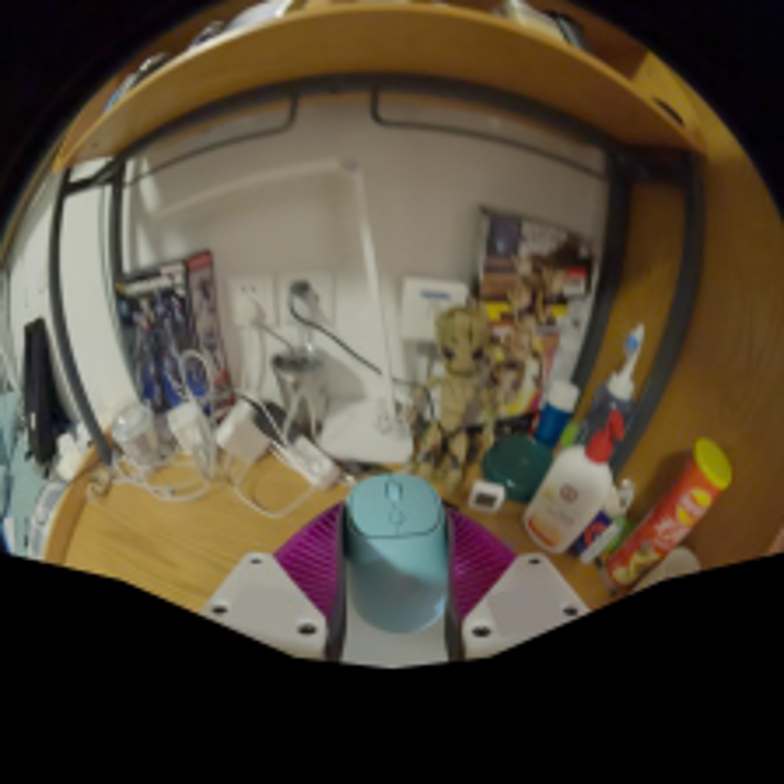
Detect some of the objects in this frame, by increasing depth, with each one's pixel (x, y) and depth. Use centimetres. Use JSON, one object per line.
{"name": "white bottle with red cap", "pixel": [568, 498], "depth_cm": 27.7}
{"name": "white charging cable", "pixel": [141, 474], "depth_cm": 36.2}
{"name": "small white cube", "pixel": [484, 495], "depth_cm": 37.2}
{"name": "white power adapter", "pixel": [239, 435], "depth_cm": 39.3}
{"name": "white power adapter", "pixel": [187, 425], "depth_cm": 40.8}
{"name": "dark green round container", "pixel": [519, 463], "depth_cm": 40.9}
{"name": "blue bottle with white cap", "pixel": [561, 397], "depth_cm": 41.0}
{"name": "white charging cable", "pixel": [250, 316], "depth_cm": 44.6}

